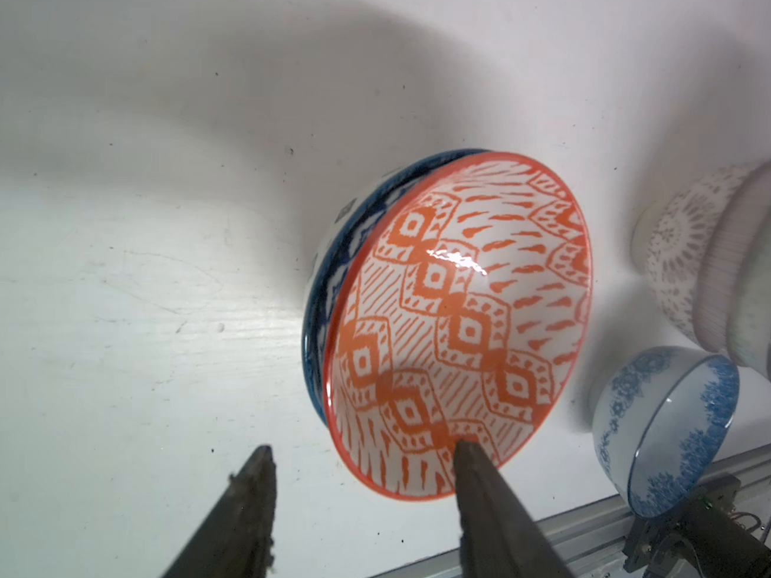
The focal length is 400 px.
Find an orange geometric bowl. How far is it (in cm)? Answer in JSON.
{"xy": [461, 318], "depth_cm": 19.2}
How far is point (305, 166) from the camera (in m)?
0.169
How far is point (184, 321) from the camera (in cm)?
16.5
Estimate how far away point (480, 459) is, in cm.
8.6
